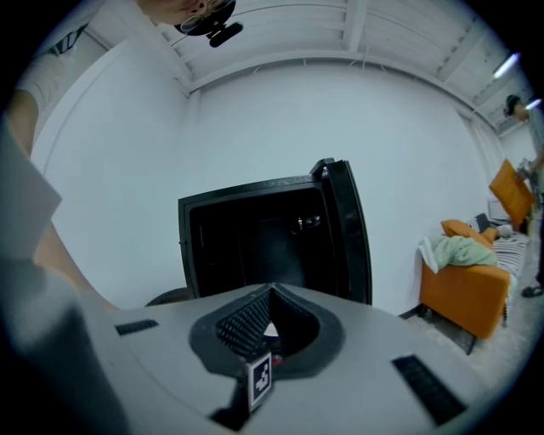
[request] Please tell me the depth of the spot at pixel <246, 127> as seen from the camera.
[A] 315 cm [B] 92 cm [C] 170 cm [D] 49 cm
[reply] B
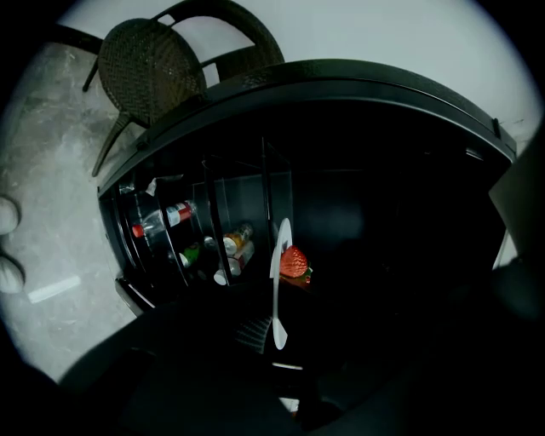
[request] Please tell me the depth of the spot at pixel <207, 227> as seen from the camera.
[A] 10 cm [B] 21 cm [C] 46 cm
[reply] C
